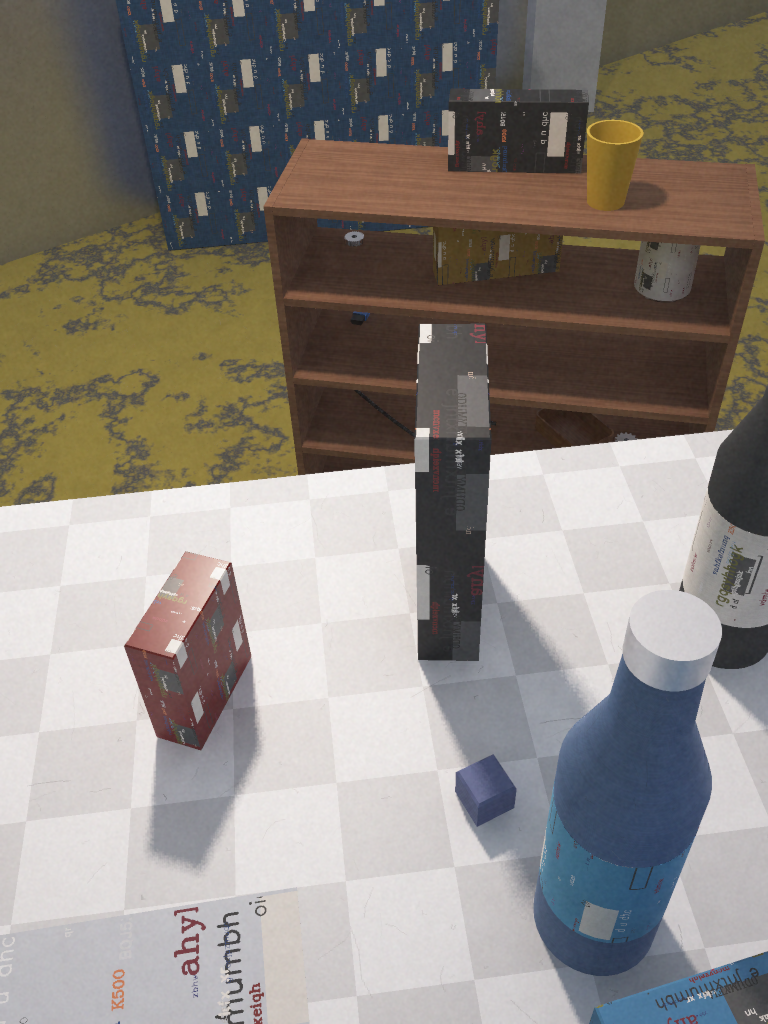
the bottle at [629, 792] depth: 367 mm.
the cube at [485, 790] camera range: 518 mm.
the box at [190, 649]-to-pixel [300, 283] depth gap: 844 mm.
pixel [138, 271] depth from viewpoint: 2430 mm.
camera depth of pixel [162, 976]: 480 mm.
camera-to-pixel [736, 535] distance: 522 mm.
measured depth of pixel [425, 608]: 570 mm.
